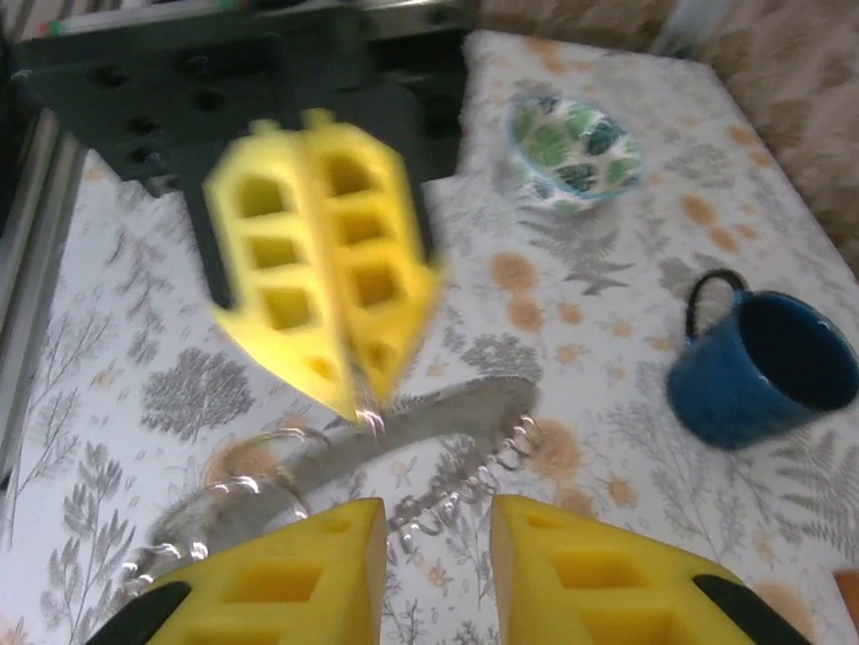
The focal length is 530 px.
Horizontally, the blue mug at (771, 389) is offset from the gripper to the right.
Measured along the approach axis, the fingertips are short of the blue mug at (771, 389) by 19 centimetres.
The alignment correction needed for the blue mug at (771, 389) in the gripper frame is 20 centimetres to the right and 10 centimetres down.
